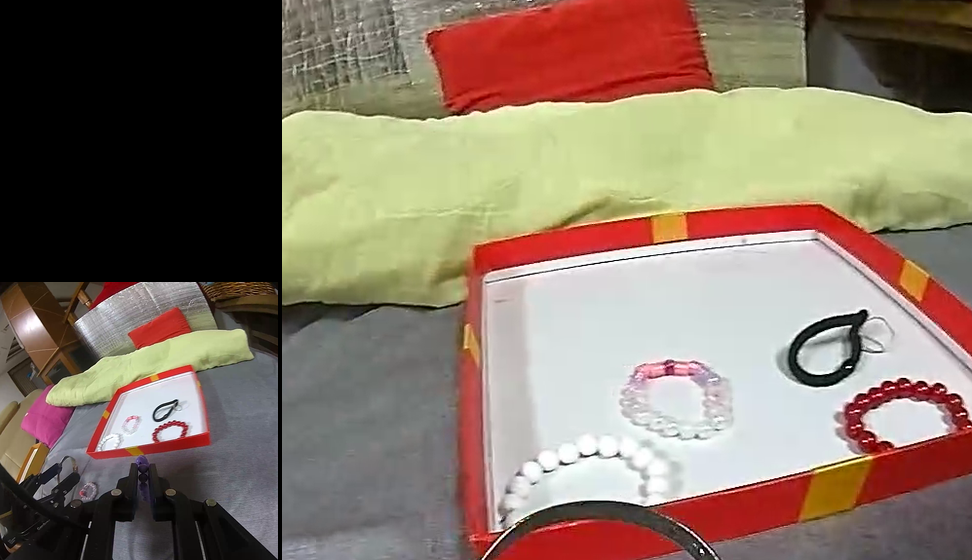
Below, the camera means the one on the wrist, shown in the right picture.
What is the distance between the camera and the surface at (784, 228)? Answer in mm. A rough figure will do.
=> 455 mm
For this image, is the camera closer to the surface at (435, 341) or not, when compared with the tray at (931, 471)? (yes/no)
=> No
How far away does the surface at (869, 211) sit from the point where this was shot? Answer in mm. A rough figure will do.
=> 479 mm
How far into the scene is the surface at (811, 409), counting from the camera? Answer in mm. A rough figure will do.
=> 267 mm
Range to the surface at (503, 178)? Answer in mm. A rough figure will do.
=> 415 mm
